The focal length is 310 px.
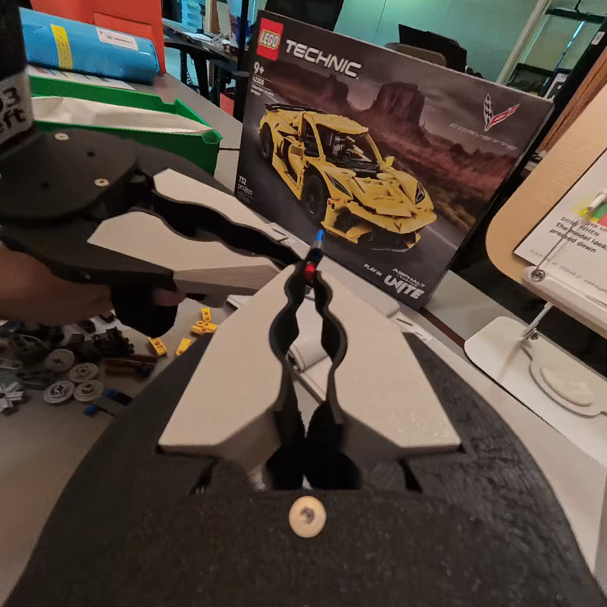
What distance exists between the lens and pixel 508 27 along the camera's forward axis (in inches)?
118.16

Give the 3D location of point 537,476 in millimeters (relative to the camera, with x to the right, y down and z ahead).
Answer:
(45, 33, 57)

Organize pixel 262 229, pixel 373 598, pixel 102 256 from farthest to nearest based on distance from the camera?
pixel 262 229 → pixel 102 256 → pixel 373 598

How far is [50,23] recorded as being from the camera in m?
0.847

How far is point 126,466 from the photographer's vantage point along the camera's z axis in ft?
0.202

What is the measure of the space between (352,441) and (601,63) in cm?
263.5

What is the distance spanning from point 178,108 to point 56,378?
556 millimetres

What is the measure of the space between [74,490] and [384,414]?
0.207 ft

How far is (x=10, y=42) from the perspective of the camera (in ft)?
0.411

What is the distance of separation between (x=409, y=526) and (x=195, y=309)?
0.323 metres

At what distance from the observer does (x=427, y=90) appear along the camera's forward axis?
330 millimetres

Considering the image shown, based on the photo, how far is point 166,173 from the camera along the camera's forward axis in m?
0.172

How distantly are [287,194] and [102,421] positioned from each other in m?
0.390

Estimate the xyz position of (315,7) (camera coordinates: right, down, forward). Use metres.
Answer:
(0.050, -1.174, 1.220)

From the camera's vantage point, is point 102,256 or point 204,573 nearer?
point 204,573

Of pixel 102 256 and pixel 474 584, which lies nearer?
pixel 474 584

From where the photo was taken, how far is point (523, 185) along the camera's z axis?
319 mm

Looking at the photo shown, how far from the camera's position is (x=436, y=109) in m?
0.332

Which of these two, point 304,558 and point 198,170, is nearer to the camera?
point 304,558

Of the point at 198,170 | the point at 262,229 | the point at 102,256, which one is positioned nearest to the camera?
the point at 102,256

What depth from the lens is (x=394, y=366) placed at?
0.270ft

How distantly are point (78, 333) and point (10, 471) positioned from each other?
0.382ft

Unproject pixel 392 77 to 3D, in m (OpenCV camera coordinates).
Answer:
(0.102, -0.257, 0.346)
